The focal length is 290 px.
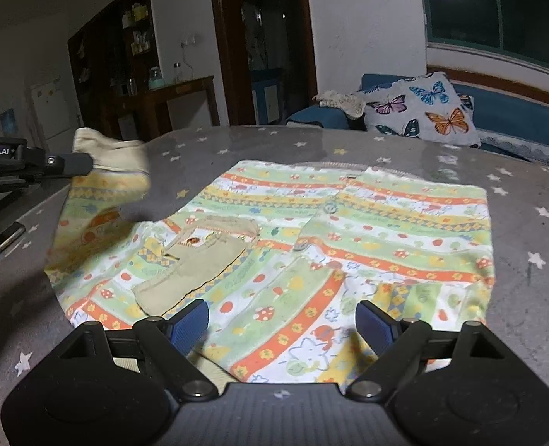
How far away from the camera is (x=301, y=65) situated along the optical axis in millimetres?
3495

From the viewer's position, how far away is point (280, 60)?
3643 millimetres

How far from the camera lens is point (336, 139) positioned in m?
0.504

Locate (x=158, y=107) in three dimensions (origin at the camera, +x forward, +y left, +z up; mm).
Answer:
(2579, 1177, 1183)

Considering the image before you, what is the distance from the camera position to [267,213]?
30.7 cm

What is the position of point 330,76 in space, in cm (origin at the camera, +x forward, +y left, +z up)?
(183.0, -39.5, 105.6)

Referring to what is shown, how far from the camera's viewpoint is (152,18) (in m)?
2.200

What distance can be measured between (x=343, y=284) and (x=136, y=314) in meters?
0.155

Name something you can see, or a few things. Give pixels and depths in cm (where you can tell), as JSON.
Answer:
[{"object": "butterfly-print cushion", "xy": [425, 110], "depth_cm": 124.4}, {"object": "window", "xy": [514, 14]}, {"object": "wooden desk", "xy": [177, 91], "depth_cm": 204.4}, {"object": "sleeve", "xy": [112, 168], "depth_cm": 21.8}, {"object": "blue sofa", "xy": [514, 118], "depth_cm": 116.9}, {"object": "grey star-printed cloth", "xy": [533, 238]}]

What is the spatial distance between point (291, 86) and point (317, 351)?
3.977 m

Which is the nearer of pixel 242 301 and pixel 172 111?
pixel 242 301

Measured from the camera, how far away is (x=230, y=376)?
145 mm

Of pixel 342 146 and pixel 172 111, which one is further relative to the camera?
pixel 172 111

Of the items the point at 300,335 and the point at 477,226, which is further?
the point at 477,226

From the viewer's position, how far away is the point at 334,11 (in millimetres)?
1541

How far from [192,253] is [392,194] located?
0.226 meters

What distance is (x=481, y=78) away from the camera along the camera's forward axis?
143.3cm

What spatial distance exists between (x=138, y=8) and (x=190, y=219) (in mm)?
3382
